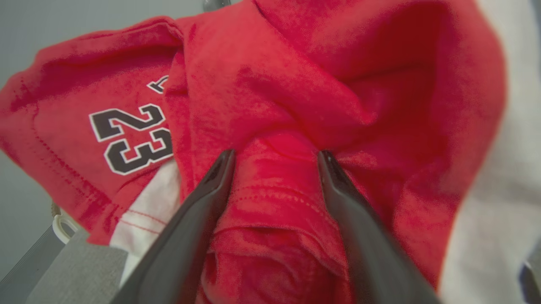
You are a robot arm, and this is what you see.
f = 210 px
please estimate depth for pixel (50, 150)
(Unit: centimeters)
9.6

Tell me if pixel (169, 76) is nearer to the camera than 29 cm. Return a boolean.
true

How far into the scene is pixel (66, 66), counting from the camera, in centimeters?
10.3

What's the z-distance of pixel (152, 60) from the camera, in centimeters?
12.4

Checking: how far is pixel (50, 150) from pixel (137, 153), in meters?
0.040

